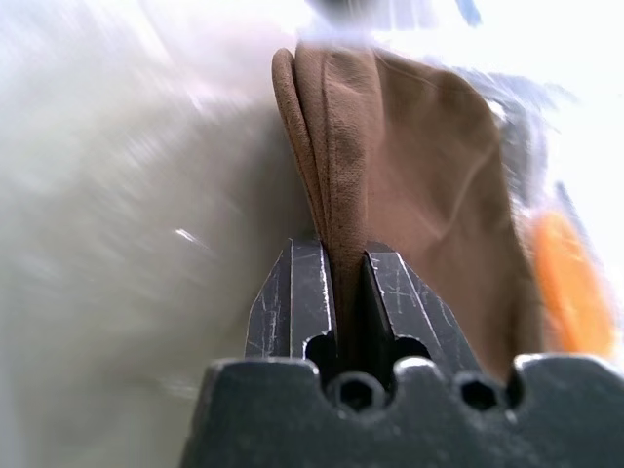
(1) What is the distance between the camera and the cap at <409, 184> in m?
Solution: 0.141 m.
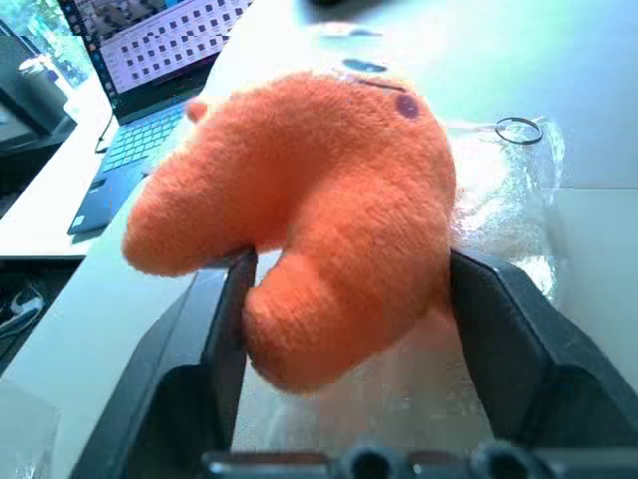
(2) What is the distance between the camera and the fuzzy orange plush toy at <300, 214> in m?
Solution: 0.091 m.
